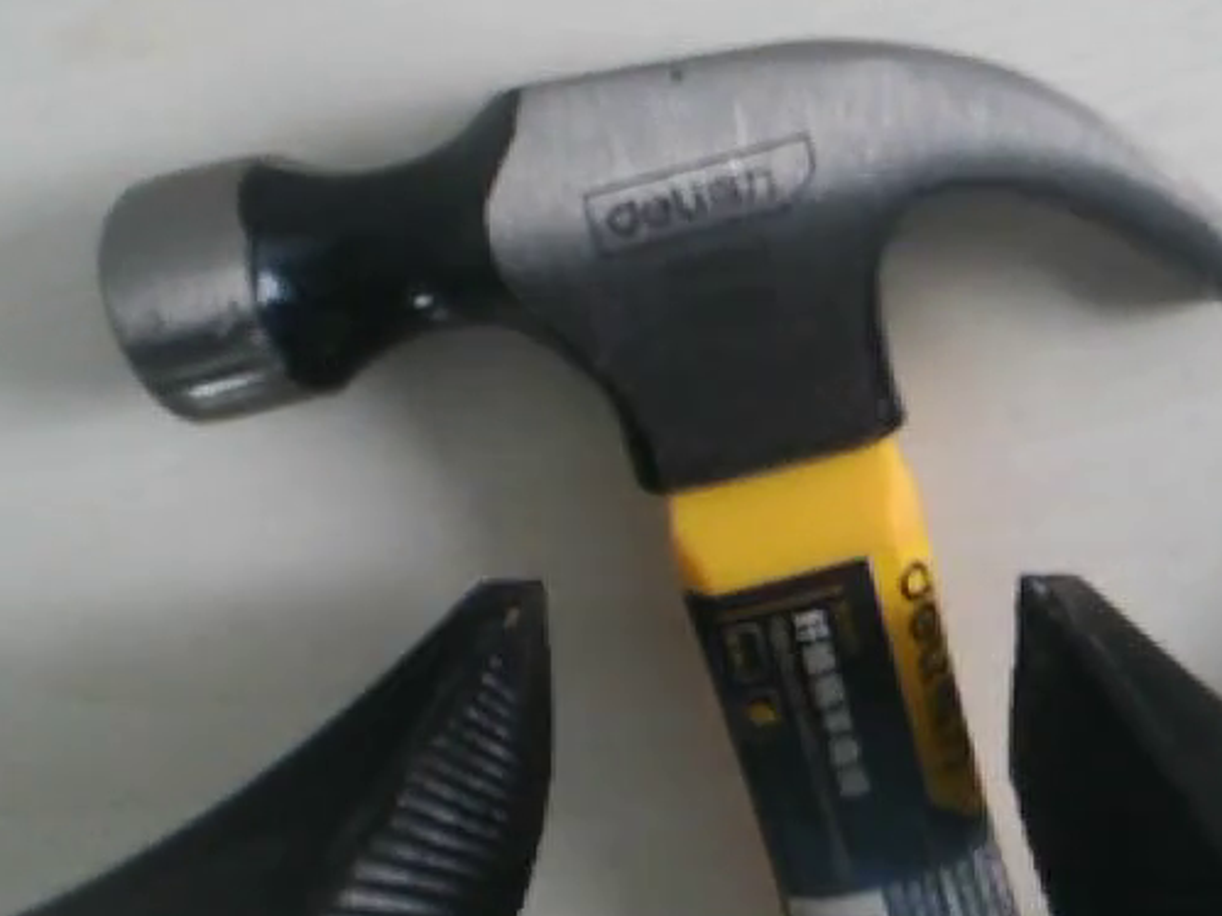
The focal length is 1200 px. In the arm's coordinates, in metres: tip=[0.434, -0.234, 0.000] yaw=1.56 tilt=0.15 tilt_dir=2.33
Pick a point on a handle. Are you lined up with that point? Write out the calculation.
Handle: pixel (806, 564)
Spot straight below the gripper: (788, 666)
Offset right in the image ≈ 0.001 m
Offset up in the image ≈ 0.013 m
Image right, in the arm's axes = (cos(yaw), sin(yaw)) = (cos(1.56), sin(1.56)) = (0.011, 1.000)
Image up, in the arm's axes = (-sin(yaw), cos(yaw)) = (-1.000, 0.011)
Move = offset right * image right + offset up * image up = 0.001 * (0.011, 1.000) + 0.013 * (-1.000, 0.011) = (-0.013, 0.001) m
Target = tip + move = (0.434, -0.234) + (-0.013, 0.001) = (0.421, -0.233) m
Length of the move = sqrt((-0.013)^2 + 0.001^2) = 0.013 m
Lined up (within 0.02 m)? 0.013 < 0.02, so yes
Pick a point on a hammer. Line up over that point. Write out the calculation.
Hammer: pixel (682, 221)
Spot straight below the gripper: (788, 666)
Offset right in the image ≈ -0.010 m
Offset up in the image ≈ 0.045 m
Image right, in the arm's axes = (cos(yaw), sin(yaw)) = (cos(1.56), sin(1.56)) = (0.011, 1.000)
Image up, in the arm's axes = (-sin(yaw), cos(yaw)) = (-1.000, 0.011)
Move = offset right * image right + offset up * image up = -0.010 * (0.011, 1.000) + 0.045 * (-1.000, 0.011) = (-0.045, -0.010) m
Target = tip + move = (0.434, -0.234) + (-0.045, -0.010) = (0.389, -0.244) m
Length of the move = sqrt((-0.045)^2 + (-0.010)^2) = 0.046 m
Lined up before the move (within 0.02 m)? 0.046 >= 0.02, so no
